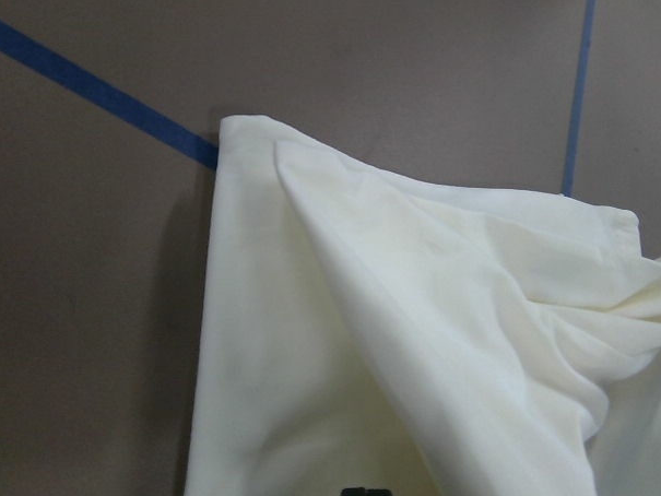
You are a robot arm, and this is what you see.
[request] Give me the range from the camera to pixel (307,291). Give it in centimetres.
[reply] 20.4 cm.
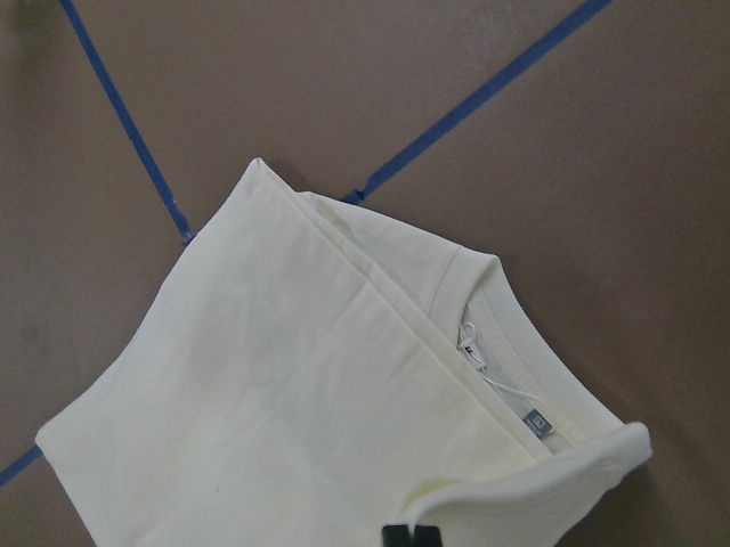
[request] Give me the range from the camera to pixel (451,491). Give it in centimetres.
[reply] 18.4 cm.
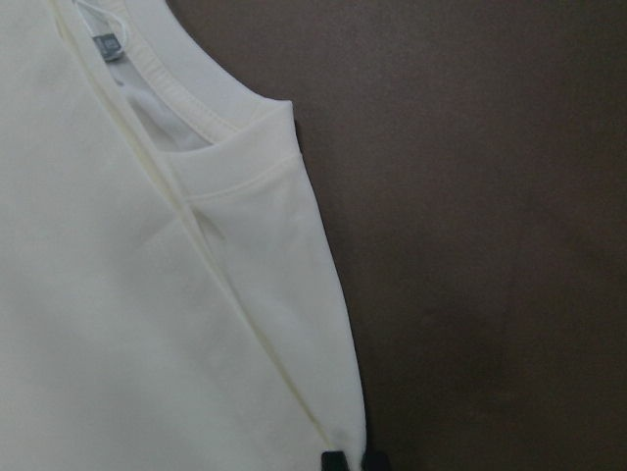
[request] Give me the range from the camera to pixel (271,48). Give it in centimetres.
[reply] 19.4 cm.
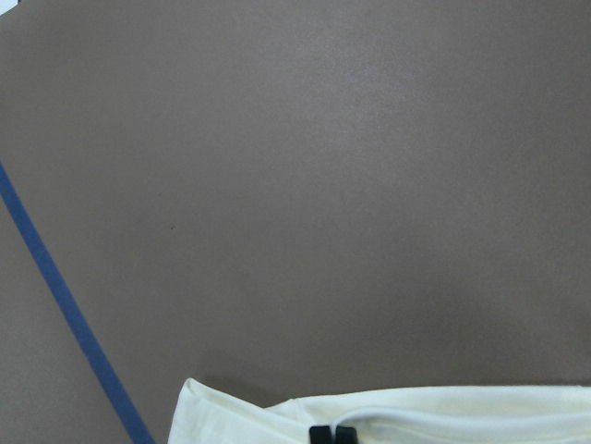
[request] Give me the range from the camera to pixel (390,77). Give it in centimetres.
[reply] 21.5 cm.
